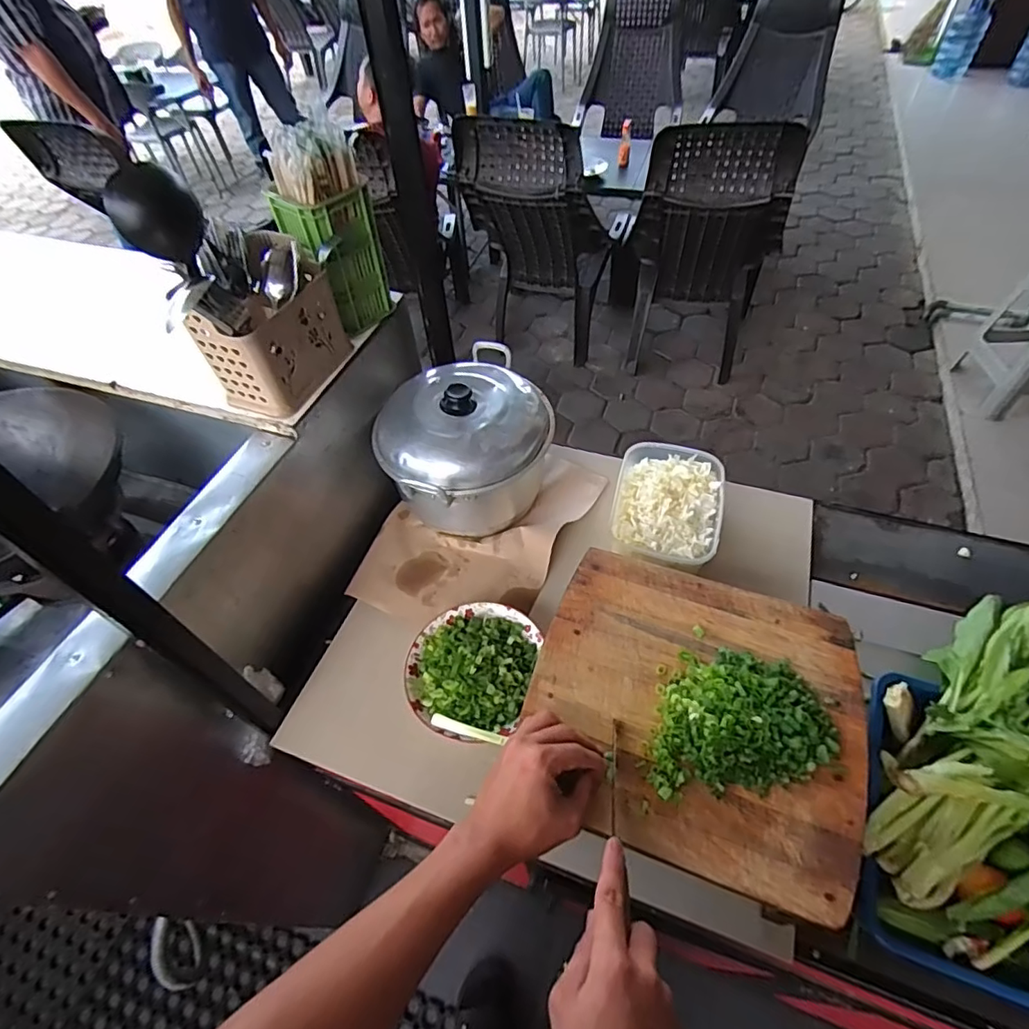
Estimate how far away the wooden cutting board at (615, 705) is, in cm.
52.2
